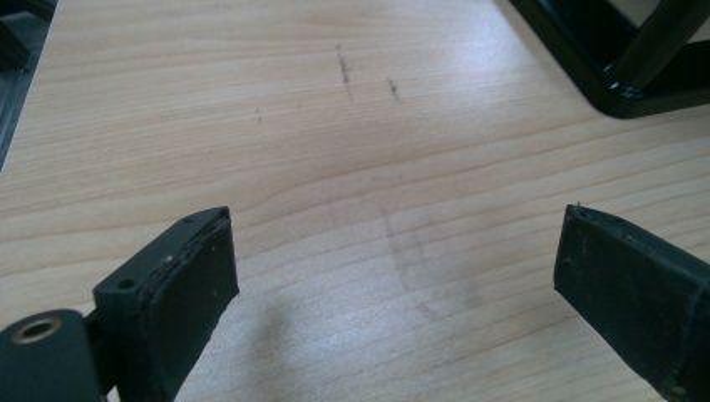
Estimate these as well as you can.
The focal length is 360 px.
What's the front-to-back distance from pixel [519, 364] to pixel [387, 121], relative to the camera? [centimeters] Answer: 5.4 centimetres
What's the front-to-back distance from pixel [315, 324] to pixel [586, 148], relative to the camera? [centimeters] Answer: 3.7 centimetres
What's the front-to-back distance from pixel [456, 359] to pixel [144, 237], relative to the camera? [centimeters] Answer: 2.3 centimetres
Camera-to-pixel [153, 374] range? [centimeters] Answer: 6.1 centimetres
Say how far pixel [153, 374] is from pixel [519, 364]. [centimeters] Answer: 10.1 centimetres
